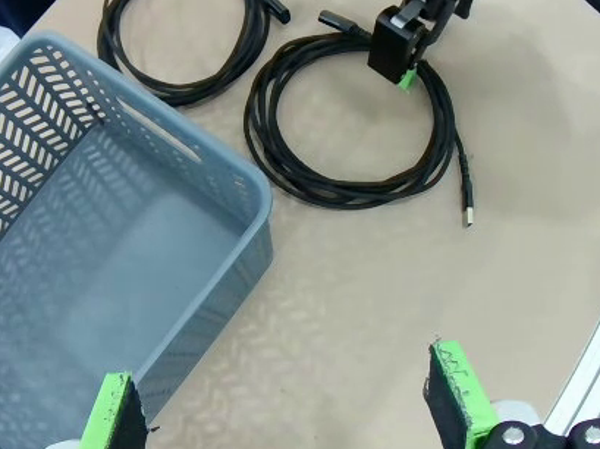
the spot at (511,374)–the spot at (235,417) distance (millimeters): 211
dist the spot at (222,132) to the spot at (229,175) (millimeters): 134
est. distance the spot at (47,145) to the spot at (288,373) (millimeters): 268
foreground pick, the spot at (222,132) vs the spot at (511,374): spot at (511,374)
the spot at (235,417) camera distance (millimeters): 377
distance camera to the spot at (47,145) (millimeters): 406
